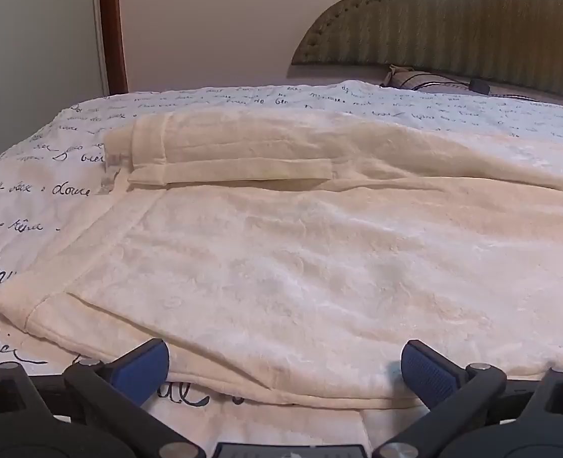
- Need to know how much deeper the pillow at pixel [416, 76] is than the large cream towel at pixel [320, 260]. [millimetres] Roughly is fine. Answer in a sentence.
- The difference in camera distance, the pillow at pixel [416, 76] minus the large cream towel at pixel [320, 260], is 980 mm.
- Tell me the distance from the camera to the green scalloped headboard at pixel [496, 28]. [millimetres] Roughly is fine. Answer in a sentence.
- From the look of it, the green scalloped headboard at pixel [496, 28] is 1242 mm from the camera.
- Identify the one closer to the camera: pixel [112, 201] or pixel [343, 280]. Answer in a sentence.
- In the depth comparison of pixel [112, 201] and pixel [343, 280], the closer one is pixel [343, 280].
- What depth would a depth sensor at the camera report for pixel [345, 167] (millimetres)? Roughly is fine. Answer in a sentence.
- The estimated depth of pixel [345, 167] from the camera is 306 mm.
